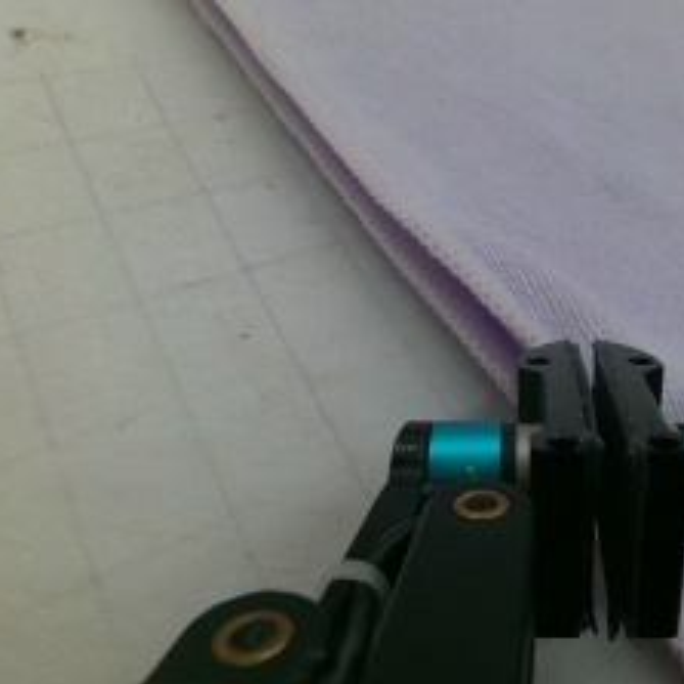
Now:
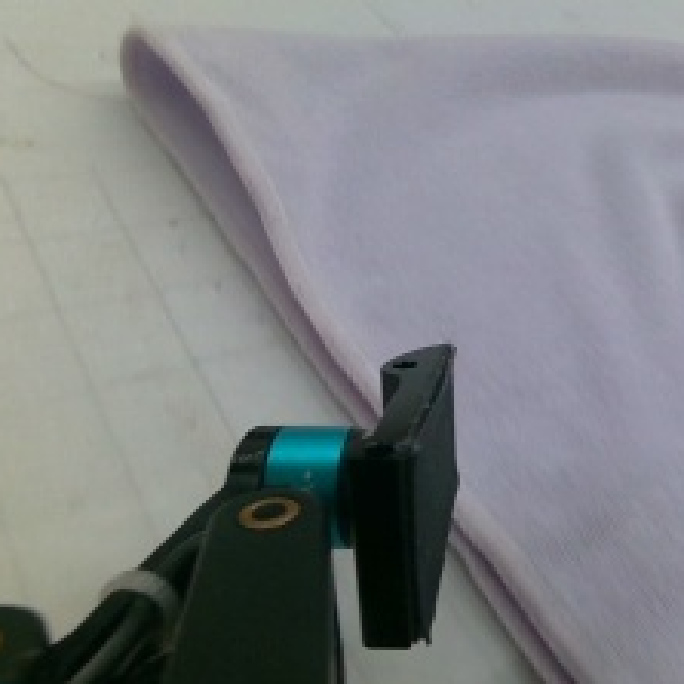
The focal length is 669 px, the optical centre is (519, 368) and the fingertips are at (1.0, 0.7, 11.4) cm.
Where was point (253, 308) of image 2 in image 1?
[307, 208]
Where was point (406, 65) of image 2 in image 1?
out of view
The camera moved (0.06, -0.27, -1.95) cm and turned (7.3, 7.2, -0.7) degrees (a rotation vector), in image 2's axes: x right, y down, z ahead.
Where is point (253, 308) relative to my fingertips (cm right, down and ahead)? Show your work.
Match in image 1: (307, 208)
Lens distortion: small
Corrected for the turn = (307, 208) rotated by (-7.3, -7.2, 0.7) degrees = (218, 287)
Shift in x = 218 - 253 = -35 px
Pixels from centre = 218 - 519 = -301 px
Depth = (focal length × move right - pixels from centre × move ahead) / shift = (669 × 0.06 - (-301) × (-1.95)) / (-35) = (40.14 - 586.95) / (-35) = -546.81 / (-35) = 15.6 cm
Right of the camera = (x - centre x) × depth / focal length = (253 - 519) × 15.6 / 669 = -6.2 cm
Down from the camera = (y - centre y) × depth / focal length = (308 - 368) × 15.6 / 669 = -1.4 cm
From the fingertips = (right, down, depth) - fingertips = (-6.2, -1.4, 15.6) - (1.0, 0.7, 11.4) = (-7.2, -2.1, 4.2) cm
Would the fingertips close on that exact spot? no
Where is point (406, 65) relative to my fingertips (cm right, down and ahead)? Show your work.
Match in image 1: out of view, so can't triangulate
Estimated depth ≈ 24.3 cm
Right of the camera = (x - centre x) × depth / focal length = (406 - 519) × 24.3 / 669 = -4.1 cm
Down from the camera = (y - centre y) × depth / focal length = (65 - 368) × 24.3 / 669 = -11.0 cm
From the fingertips = (right, down, depth) - fingertips = (-4.1, -11.0, 24.3) - (1.0, 0.7, 11.4) = (-5.1, -11.7, 12.9) cm
Would the fingertips close on that exact spot? no
